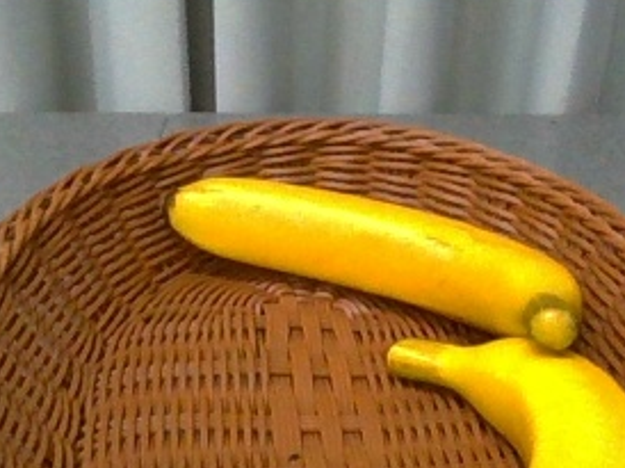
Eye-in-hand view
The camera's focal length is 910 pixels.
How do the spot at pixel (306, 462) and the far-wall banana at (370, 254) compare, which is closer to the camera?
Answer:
The spot at pixel (306, 462).
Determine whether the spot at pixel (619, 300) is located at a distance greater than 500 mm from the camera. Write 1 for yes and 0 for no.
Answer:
0
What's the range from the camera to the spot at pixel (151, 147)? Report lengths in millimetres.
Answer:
416 mm.
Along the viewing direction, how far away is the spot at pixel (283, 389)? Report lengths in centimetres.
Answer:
35.3 cm.
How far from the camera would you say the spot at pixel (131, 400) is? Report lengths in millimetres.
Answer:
341 mm.
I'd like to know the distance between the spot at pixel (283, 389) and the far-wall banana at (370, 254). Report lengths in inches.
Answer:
2.8 in.
